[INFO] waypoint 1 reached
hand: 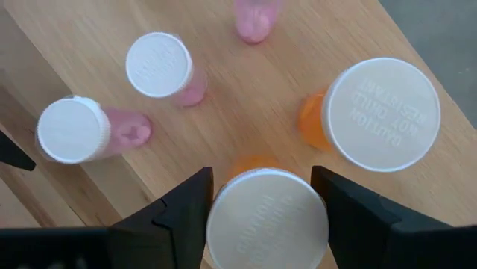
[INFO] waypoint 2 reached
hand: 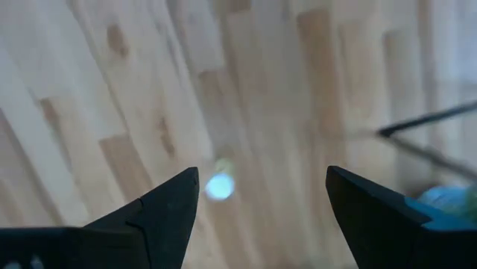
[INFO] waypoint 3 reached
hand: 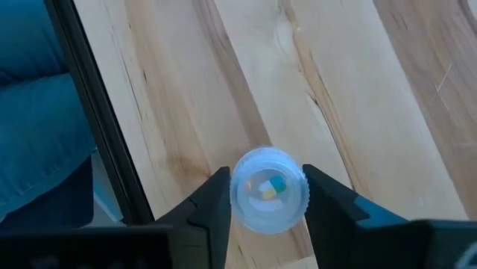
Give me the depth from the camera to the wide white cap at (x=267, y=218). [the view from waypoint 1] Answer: 3.1 in
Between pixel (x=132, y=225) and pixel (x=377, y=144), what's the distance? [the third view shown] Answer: 6.7 in
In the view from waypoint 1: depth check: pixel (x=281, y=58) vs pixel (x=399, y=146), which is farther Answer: pixel (x=281, y=58)
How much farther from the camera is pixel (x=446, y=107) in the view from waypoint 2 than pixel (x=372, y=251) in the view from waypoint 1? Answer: 9.3 in
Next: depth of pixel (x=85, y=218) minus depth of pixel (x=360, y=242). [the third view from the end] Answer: 9.1 in
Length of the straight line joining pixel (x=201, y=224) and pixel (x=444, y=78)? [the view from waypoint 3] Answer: 6.3 in
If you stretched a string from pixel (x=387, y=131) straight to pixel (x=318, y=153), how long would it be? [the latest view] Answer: 1.7 in
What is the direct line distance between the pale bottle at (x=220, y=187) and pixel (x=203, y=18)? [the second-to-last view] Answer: 7.1 in
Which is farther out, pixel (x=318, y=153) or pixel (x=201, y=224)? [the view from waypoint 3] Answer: pixel (x=318, y=153)
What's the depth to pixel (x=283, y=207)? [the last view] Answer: 3.9 in
